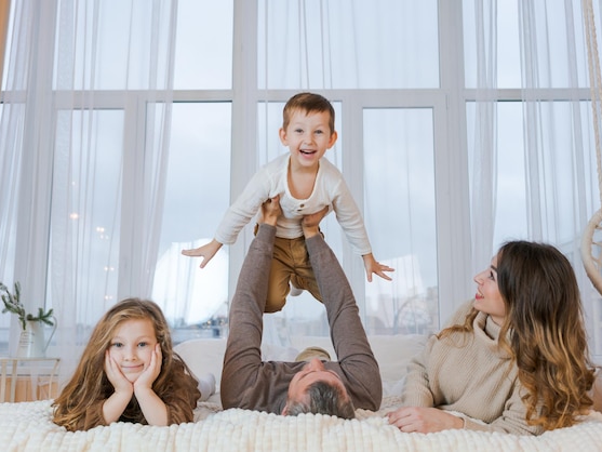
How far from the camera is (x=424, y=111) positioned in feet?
11.9

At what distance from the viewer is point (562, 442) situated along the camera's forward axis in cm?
118

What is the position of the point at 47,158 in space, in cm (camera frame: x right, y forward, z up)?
(-135, 354, 36)

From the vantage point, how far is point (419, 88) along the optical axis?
361cm

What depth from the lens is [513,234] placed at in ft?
11.6

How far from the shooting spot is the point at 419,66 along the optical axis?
363cm

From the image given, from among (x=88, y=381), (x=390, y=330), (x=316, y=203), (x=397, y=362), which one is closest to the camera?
(x=88, y=381)

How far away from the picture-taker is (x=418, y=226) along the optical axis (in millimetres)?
3517

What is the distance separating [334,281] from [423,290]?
1677 millimetres

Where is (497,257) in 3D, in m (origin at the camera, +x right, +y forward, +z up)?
(0.46, 1.56, -0.07)

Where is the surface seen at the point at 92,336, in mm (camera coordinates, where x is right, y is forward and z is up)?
(-446, 1422, -237)

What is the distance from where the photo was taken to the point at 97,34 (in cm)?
362

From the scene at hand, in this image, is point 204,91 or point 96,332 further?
point 204,91

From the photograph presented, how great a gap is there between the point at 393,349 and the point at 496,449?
5.36 ft

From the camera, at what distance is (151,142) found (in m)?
3.51

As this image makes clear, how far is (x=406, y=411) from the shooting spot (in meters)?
1.36

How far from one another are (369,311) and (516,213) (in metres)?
0.97

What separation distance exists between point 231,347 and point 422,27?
2.58 m

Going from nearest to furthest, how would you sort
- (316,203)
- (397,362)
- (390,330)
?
(316,203) < (397,362) < (390,330)

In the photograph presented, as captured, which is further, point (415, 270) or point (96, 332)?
point (415, 270)

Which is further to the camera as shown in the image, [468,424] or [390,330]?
[390,330]

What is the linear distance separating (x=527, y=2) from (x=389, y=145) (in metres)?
1.08

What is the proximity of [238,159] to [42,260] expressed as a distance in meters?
1.17
